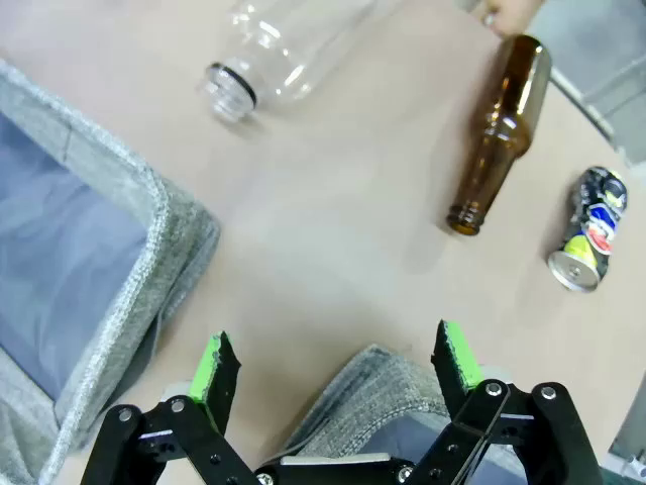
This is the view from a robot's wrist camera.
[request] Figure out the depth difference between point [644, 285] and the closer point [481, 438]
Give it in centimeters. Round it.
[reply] Point [644, 285] is farther from the camera than point [481, 438] by 22 cm.
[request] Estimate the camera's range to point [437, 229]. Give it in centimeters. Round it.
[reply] In this image, the depth of point [437, 229] is roughly 26 cm.
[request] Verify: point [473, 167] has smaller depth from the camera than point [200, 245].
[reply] No.
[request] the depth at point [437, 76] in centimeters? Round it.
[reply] The distance between the camera and point [437, 76] comes out to 27 cm.
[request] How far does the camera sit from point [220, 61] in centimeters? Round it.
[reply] Looking through the camera, point [220, 61] is about 25 cm away.
